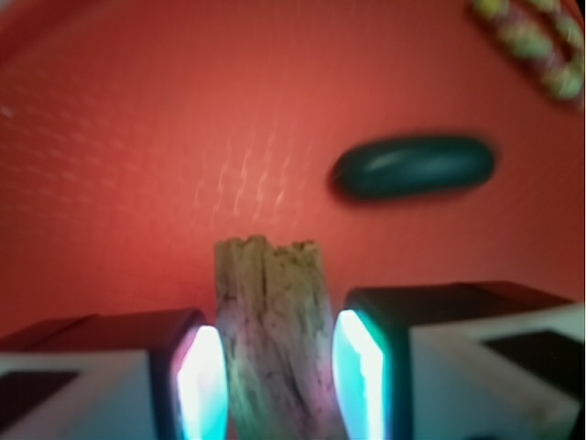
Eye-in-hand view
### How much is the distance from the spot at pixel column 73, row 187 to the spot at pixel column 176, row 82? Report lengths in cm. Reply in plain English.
The 3D distance between the spot at pixel column 73, row 187 and the spot at pixel column 176, row 82 comes to 5.7 centimetres.

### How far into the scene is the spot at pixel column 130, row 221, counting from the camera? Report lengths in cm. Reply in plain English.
The estimated depth of the spot at pixel column 130, row 221 from the camera is 11.6 centimetres.

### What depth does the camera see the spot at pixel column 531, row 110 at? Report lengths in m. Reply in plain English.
The spot at pixel column 531, row 110 lies at roughly 0.137 metres from the camera.

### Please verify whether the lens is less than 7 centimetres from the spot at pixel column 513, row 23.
No

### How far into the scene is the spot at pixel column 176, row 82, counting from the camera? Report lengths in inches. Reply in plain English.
The spot at pixel column 176, row 82 appears at a camera distance of 4.6 inches.

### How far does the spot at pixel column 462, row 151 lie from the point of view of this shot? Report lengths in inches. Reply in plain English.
The camera sees the spot at pixel column 462, row 151 at a depth of 4.5 inches.

